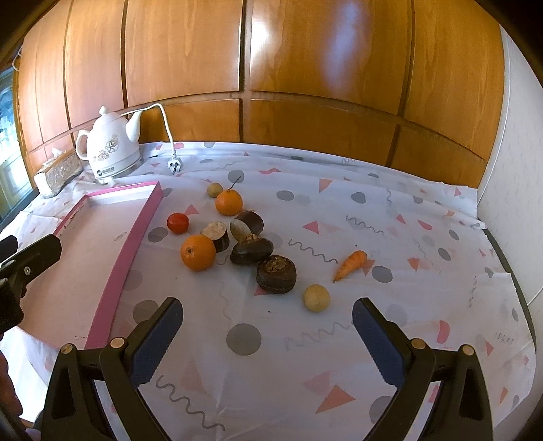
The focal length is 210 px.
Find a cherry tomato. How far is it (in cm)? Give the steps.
Location: (178, 221)
Endpoints: (176, 234), (179, 212)
Apparent size = √((179 − 176)² + (234 − 212)²) = 22 px
Actual size ≈ 2.9 cm
Distance = focal length × actual size ÷ apparent size = 210 × 2.9 ÷ 22 = 27.7 cm
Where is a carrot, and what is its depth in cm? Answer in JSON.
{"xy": [357, 259], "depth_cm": 23.2}
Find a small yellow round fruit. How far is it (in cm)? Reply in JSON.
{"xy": [315, 296], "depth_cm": 19.0}
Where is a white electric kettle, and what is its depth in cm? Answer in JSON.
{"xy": [112, 153], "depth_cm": 36.7}
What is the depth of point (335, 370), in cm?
14.8
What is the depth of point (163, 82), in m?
0.389
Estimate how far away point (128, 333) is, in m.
0.153
